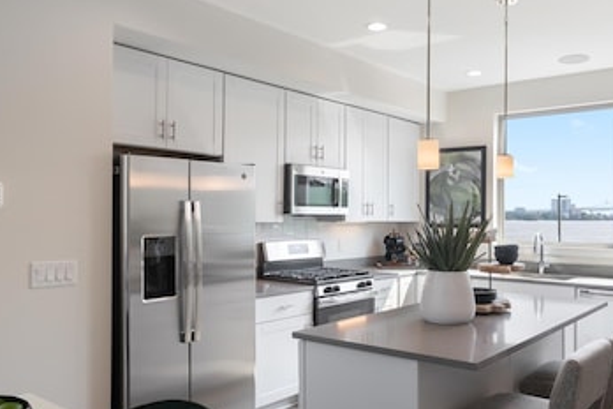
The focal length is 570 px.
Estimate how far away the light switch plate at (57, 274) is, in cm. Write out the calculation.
Edge pixels: (29, 275), (78, 272)
Actual size ≈ 23.8 cm
Size in the image = sqrt((78 - 29)^2 + (275 - 272)^2) = 49 px
Depth = focal length * actual size / size in the image = 570 * 23.8 / 49 = 276.9 cm
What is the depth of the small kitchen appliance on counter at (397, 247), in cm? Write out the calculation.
Edge pixels: (395, 230), (395, 264)
Actual size ≈ 34.5 cm
Size in the image = 264 - 230 = 34 px
Depth = focal length * actual size / size in the image = 570 * 34.5 / 34 = 578.4 cm
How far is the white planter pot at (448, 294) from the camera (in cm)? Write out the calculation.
Edge pixels: (419, 300), (475, 300)
Actual size ≈ 25.1 cm
Size in the image = 475 - 419 = 56 px
Depth = focal length * actual size / size in the image = 570 * 25.1 / 56 = 255.5 cm
